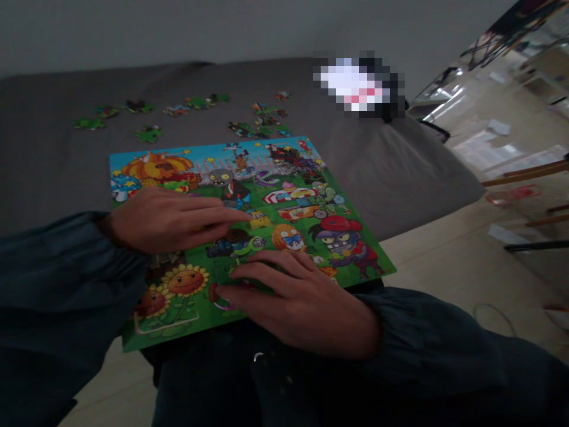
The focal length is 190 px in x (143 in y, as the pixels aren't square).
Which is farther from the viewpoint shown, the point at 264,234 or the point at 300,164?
the point at 300,164

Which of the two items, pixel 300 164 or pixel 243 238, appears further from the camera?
pixel 300 164

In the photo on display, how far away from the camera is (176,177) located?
241 millimetres

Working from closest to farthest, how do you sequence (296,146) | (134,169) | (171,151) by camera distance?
(134,169), (171,151), (296,146)

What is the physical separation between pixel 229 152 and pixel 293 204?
0.144m

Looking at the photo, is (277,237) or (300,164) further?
(300,164)

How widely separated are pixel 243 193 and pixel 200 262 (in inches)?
5.01

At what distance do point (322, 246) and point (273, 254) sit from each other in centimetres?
8.6

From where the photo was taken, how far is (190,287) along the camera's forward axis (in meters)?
0.186

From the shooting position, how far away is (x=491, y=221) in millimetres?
1566

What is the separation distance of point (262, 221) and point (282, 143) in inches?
7.15

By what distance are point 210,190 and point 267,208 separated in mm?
82

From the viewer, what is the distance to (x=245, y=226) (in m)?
0.233

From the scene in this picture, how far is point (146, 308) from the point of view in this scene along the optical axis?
0.168 meters

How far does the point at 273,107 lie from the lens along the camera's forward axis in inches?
13.52

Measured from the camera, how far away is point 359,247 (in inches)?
9.88

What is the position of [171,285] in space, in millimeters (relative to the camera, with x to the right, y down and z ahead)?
(-116, 98, 182)

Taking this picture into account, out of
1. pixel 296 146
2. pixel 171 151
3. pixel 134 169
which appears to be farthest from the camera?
pixel 296 146

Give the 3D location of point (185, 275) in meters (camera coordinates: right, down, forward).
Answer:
(-0.105, 0.087, 0.190)

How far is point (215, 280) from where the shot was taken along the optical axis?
7.67 inches

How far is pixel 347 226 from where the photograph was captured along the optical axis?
10.35 inches

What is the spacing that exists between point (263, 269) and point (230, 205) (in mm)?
121

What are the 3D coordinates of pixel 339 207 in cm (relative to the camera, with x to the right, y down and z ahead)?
(7.6, -1.2, 27.7)
